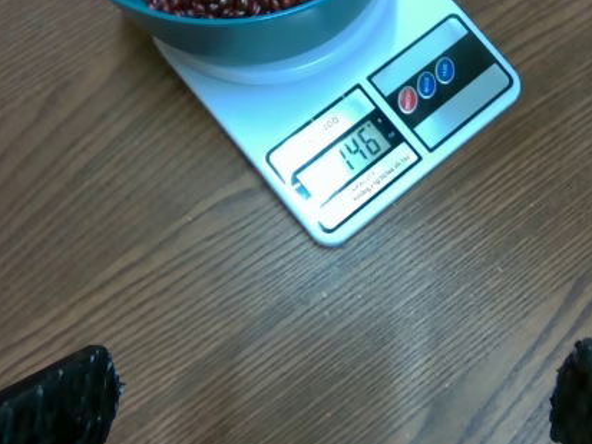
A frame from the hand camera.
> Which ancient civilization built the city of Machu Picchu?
Machu Picchu was built by the Inca civilization.
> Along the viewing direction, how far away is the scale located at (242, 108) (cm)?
~26.1 centimeters.
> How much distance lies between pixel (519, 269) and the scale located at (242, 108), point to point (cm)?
~17.8 centimeters.
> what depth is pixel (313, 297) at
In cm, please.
~25.6 centimeters.
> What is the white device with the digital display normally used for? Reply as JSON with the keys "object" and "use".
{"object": "digital scale", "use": "weighing ingredients or other small items"}
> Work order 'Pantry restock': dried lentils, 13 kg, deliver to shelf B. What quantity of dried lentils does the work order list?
The work order lists 13 kg of dried lentils.
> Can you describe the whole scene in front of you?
A white digital scale sits on a brown wood-grain surface, with a blue-green bowl of small, shiny dark red items on top of it. Two black, textured gripper fingertips show at the lower corners of the view.
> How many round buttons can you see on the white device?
Three buttons
